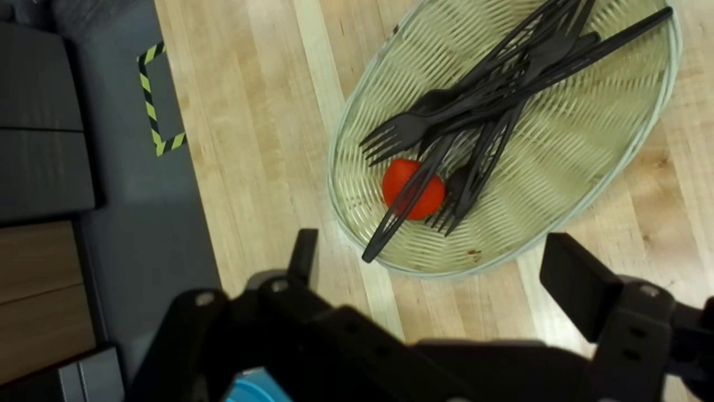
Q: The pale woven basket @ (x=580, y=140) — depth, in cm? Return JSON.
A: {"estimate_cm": 26.0}
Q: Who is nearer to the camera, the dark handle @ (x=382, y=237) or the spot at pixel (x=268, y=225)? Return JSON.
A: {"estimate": "dark handle @ (x=382, y=237)"}
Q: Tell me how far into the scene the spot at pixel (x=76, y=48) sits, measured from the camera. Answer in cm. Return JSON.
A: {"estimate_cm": 221.2}
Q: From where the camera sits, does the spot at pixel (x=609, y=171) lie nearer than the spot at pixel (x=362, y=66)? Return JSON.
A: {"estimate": true}
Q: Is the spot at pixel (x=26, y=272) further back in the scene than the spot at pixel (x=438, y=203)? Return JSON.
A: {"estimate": true}
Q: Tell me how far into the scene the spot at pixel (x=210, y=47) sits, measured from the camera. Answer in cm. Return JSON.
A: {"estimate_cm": 43.5}
